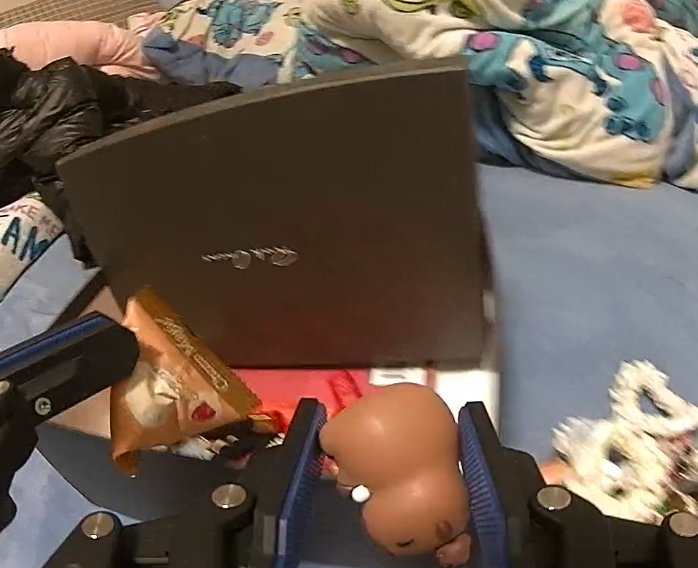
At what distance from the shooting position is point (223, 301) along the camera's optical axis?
13.04 inches

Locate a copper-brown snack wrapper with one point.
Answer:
(172,377)

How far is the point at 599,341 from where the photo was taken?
0.330m

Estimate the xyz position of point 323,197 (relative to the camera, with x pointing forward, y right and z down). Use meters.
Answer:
(0.265, -0.015, -0.052)

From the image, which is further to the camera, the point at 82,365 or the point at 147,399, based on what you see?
the point at 147,399

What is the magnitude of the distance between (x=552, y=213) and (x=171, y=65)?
3.912 feet

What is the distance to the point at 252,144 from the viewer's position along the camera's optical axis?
25.2cm

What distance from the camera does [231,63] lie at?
47.33 inches

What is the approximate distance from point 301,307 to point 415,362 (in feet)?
0.334

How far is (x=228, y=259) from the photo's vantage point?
30.6cm

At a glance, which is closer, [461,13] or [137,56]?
[461,13]

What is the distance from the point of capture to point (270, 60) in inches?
44.67

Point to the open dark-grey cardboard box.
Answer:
[281, 226]

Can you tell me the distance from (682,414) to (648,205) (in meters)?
0.359

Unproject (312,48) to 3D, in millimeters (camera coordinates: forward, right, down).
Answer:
(647, -64, -376)

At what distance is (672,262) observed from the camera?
0.387 metres

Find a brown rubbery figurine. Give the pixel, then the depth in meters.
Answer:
(405, 467), 0.096 meters

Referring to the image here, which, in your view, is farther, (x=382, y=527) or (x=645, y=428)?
(x=645, y=428)

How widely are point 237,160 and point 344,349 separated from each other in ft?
0.529

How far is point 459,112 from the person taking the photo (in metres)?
0.219
